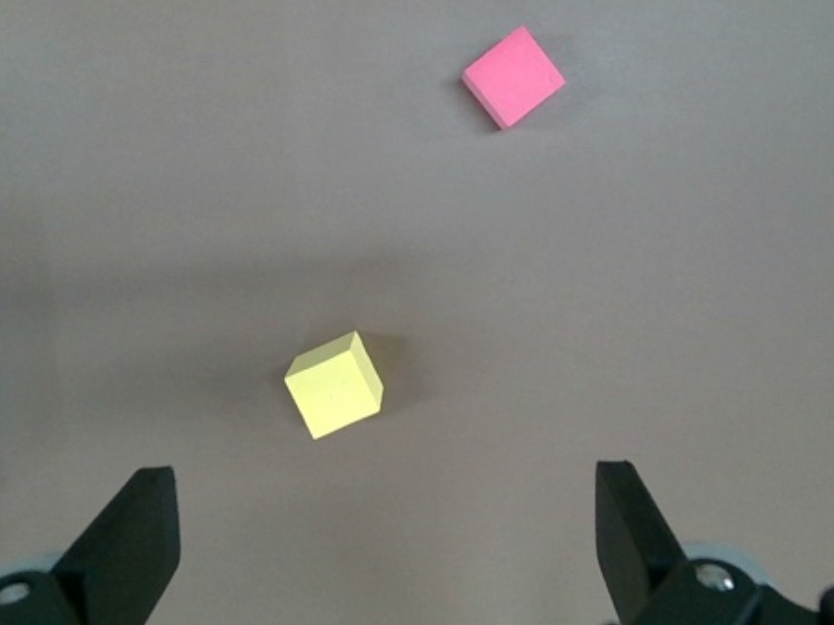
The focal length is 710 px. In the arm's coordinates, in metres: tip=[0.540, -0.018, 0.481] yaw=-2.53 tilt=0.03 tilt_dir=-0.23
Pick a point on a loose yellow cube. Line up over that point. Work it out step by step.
Loose yellow cube: pixel (333, 386)
Going straight down, the gripper lands at: (429, 235)
Offset right in the picture ~ -0.081 m
Offset up in the picture ~ -0.121 m
Picture right, in the arm's axes = (cos(yaw), sin(yaw)) = (cos(-2.53), sin(-2.53)) = (-0.819, -0.574)
Picture up, in the arm's axes = (-sin(yaw), cos(yaw)) = (0.574, -0.819)
Move = offset right * picture right + offset up * picture up = -0.081 * (-0.819, -0.574) + (-0.121) * (0.574, -0.819) = (-0.003, 0.146) m
New position = tip + move = (0.540, -0.018) + (-0.003, 0.146) = (0.537, 0.128) m
Length of the move = sqrt((-0.003)**2 + 0.146**2) = 0.146 m
Lined up before the move (within 0.02 m)? 0.146 >= 0.02, so no
